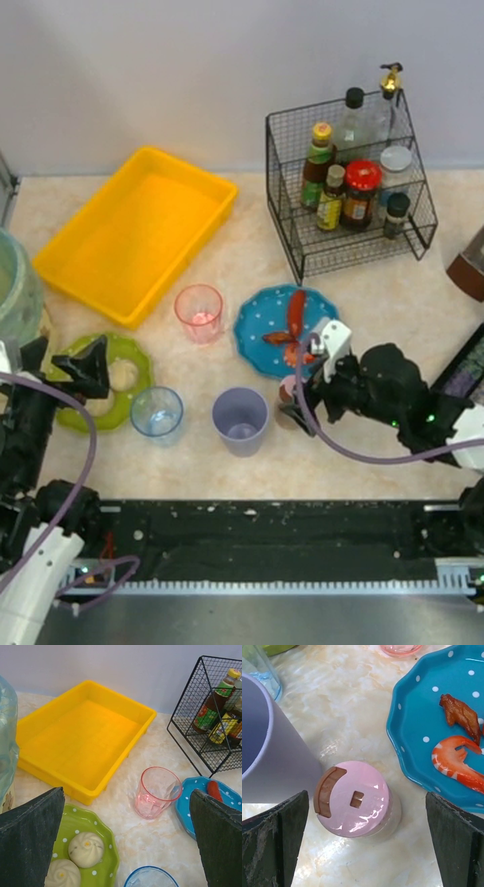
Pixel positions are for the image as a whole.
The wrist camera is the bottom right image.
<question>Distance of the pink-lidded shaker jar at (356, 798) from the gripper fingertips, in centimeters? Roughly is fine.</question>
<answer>2 cm from the fingertips.</answer>
